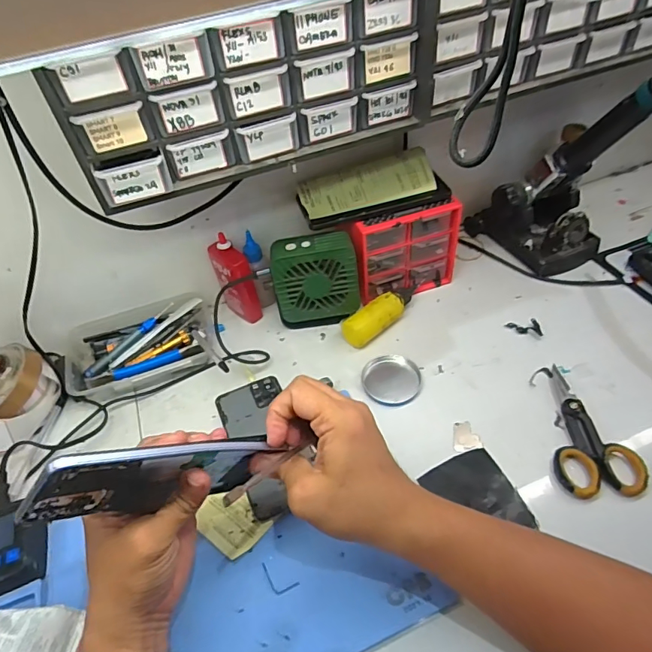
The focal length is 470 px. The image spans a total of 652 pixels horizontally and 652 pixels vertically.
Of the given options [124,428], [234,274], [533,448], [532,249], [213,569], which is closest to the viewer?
[213,569]

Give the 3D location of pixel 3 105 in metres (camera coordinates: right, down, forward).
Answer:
(-0.242, -0.166, 0.353)

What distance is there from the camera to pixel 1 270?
49.6cm

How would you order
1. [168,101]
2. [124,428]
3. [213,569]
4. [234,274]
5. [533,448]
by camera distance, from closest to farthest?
[168,101] < [213,569] < [533,448] < [124,428] < [234,274]

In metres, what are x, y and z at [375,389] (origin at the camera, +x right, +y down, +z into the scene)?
(0.054, 0.070, 0.516)

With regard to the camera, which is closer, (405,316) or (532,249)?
(405,316)

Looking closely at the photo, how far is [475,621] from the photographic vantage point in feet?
1.17

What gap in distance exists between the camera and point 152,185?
364 millimetres

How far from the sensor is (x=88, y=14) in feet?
0.45

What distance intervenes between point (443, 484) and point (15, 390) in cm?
44.6

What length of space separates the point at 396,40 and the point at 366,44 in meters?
0.03

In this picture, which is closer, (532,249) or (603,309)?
(603,309)

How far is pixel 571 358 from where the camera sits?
0.52 metres

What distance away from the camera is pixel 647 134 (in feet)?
2.47

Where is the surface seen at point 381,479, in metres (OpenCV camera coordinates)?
(0.037, 0.102, 0.313)

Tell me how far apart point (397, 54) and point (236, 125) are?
0.474 ft

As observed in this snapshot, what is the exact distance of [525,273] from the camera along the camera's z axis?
0.62m

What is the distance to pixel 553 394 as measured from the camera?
1.599ft

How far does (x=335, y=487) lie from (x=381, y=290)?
34.9 cm

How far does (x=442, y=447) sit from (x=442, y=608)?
143 millimetres

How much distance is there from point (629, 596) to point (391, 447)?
21.7 centimetres

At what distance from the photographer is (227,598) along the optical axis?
0.38 meters

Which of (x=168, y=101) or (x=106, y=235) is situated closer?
(x=168, y=101)
